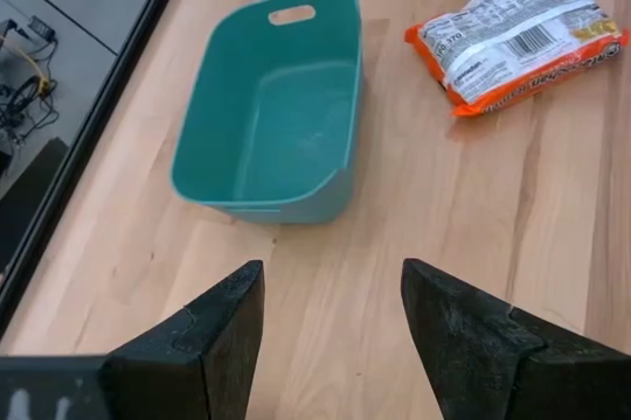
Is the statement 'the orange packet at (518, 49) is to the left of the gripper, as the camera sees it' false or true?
False
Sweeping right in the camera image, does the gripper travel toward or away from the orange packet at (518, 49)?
Toward
